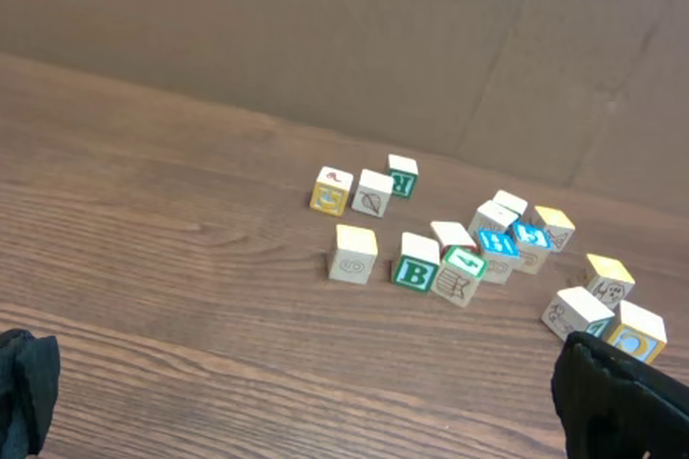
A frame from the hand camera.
Question: For the white cube at <578, 313>, what's the left/right correction for the gripper?
Answer: Just about 0.211m right.

Question: With 0.4m more along my pointing direction, would I still be short of the white cube at <578, 313>? Yes or no?
Answer: No.

